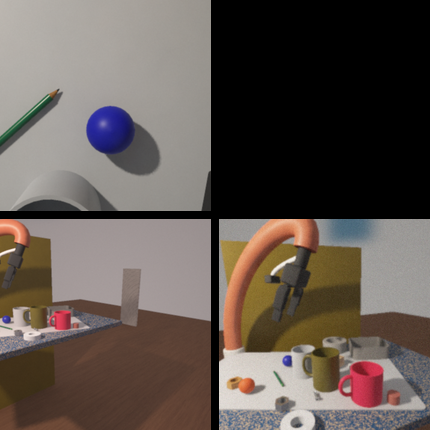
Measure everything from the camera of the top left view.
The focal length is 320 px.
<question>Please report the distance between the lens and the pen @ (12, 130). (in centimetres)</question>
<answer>about 29.0 cm</answer>
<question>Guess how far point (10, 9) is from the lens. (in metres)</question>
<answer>about 0.299 m</answer>
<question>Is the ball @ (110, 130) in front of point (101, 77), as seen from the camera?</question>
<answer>yes</answer>
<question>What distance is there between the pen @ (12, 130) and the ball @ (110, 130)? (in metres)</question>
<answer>about 0.095 m</answer>
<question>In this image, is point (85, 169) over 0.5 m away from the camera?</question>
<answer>no</answer>
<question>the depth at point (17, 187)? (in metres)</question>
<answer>about 0.297 m</answer>
